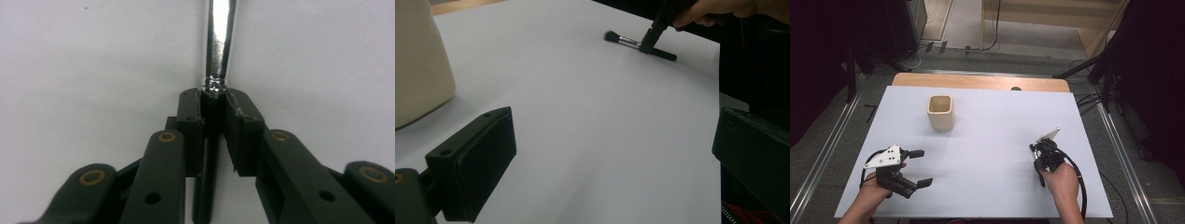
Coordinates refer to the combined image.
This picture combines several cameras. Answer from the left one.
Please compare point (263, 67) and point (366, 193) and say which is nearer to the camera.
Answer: Point (366, 193).
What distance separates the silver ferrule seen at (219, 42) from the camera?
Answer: 8.4 cm.
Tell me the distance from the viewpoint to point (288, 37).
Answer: 9.6 cm.
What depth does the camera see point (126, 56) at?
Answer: 10.0 cm.
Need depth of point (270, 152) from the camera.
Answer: 6.5 cm.
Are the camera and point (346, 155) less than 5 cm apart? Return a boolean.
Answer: False
